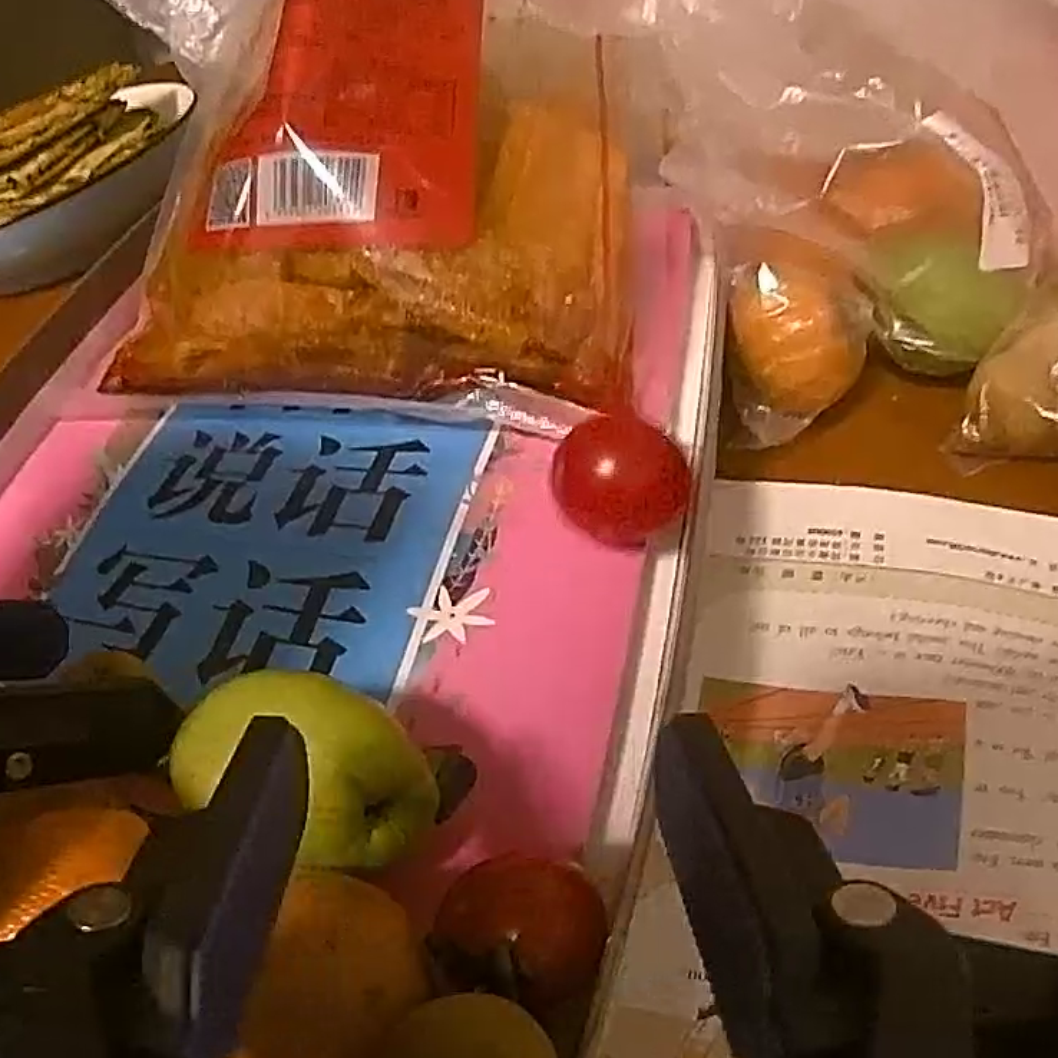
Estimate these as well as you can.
**Suppose an object were set at the exact midpoint of the apple located at (343, 764) and the tomato located at (621, 479). Would it show up left of the apple located at (343, 764) in the image?
1) no
2) yes**
1

**Would sliding the tomato located at (621, 479) leftward in the image start closing the horizontal gap to the apple located at (343, 764)?
1) yes
2) no**
1

**If the photo is trimmed a little at a time from the bottom, which of the apple located at (343, 764) or the tomato located at (621, 479) gets cut off first?
1) the tomato
2) the apple**
2

**If objects in the photo were listed from top to bottom, which of the apple located at (343, 764) or the tomato located at (621, 479) would come later?
1) the apple
2) the tomato**
1

